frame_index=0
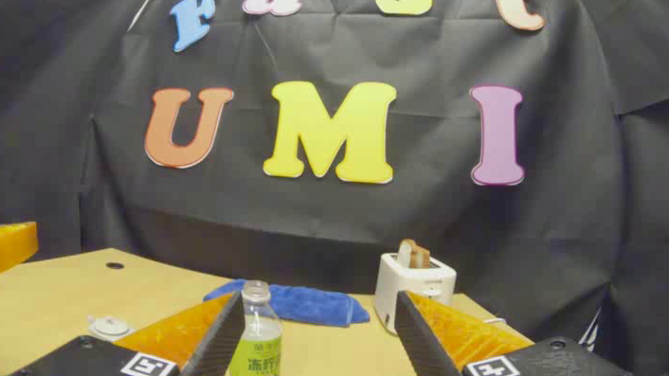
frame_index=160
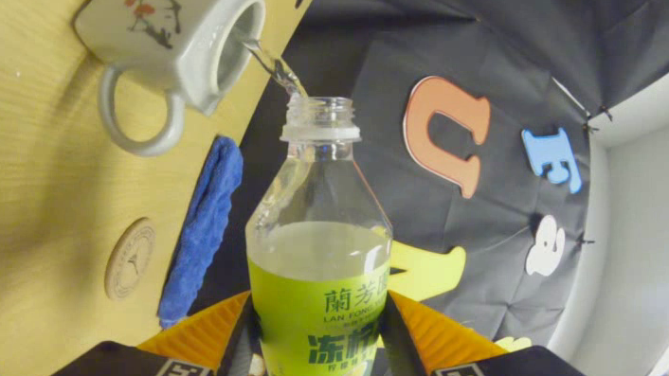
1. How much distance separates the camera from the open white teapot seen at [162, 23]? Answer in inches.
About 3.1 inches.
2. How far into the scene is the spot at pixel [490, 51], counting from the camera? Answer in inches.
About 35.0 inches.
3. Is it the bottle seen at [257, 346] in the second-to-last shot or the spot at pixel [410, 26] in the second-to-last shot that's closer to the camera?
The bottle seen at [257, 346] in the second-to-last shot.
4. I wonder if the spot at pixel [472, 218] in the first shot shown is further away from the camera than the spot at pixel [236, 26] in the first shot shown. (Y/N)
N.
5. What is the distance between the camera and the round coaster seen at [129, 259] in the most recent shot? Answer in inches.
About 8.9 inches.
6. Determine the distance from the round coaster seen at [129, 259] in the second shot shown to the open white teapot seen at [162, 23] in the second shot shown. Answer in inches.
About 9.5 inches.
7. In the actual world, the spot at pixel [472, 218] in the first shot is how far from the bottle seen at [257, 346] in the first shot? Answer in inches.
About 25.1 inches.
